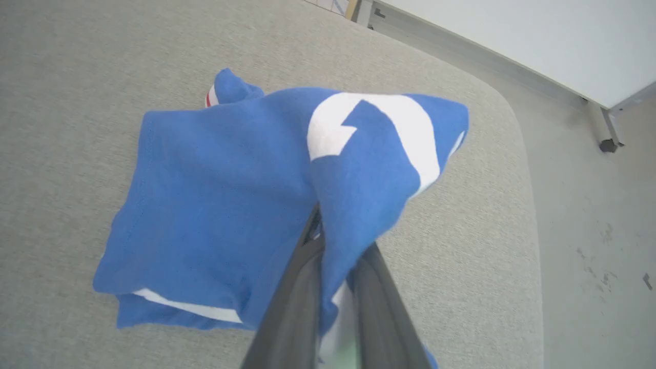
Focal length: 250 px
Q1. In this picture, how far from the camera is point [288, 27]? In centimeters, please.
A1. Looks like 30.8 centimeters.

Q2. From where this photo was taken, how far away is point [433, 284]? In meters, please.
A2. Depth: 0.233 meters.

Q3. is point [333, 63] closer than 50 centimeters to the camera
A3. yes

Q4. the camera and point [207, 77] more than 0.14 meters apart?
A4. yes

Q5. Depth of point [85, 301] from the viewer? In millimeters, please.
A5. I'd estimate 169 millimeters.

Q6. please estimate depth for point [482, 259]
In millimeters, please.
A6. Its depth is about 255 millimeters.

